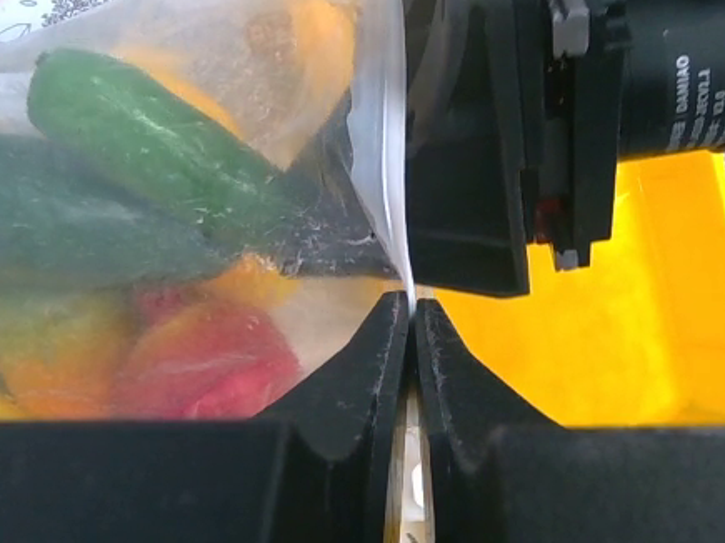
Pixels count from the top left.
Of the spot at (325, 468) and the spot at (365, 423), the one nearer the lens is the spot at (325, 468).
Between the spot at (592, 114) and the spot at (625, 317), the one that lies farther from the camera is the spot at (625, 317).
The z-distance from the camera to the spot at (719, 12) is one hundred thirty-eight millimetres.
